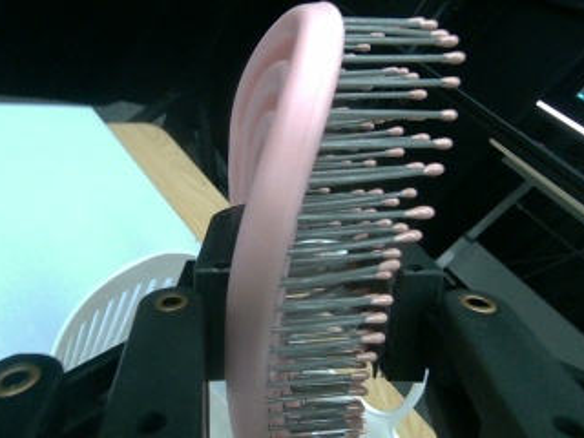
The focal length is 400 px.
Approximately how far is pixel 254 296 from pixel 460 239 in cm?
161.4

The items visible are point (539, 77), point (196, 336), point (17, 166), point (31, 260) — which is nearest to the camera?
point (196, 336)

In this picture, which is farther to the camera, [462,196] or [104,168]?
[462,196]

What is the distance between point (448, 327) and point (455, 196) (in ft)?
5.12

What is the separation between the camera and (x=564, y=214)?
54.49 inches

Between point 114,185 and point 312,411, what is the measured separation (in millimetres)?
311

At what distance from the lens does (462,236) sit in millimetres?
1538

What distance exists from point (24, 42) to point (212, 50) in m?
0.52

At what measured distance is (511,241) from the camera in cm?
147.5

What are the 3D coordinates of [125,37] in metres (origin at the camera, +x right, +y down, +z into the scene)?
(-0.486, -0.529, 1.113)

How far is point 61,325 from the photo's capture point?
0.23 meters

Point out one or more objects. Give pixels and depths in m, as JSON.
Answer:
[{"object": "hairbrush", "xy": [276, 247], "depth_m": 0.065}]

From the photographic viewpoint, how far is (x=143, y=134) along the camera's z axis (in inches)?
17.66

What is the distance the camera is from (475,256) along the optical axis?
60.50 inches

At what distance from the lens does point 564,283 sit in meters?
1.44

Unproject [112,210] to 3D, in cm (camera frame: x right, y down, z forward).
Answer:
(-15.0, -0.7, 31.9)

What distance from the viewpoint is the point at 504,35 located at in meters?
1.45

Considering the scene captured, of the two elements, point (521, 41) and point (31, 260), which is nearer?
point (31, 260)
